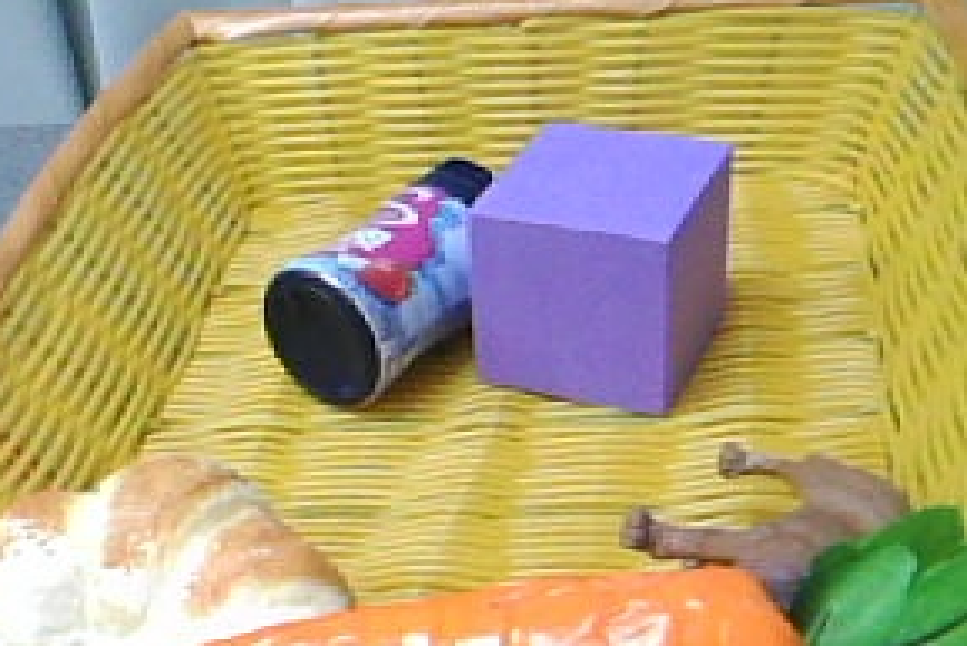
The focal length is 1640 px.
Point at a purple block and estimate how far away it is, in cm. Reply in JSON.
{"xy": [600, 235], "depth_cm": 45.2}
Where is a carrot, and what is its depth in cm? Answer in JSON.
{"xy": [697, 637], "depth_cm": 30.1}
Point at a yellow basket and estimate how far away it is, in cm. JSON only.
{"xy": [921, 333], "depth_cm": 45.5}
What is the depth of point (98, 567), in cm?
36.6
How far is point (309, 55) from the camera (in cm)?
60.1
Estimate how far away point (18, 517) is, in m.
0.379
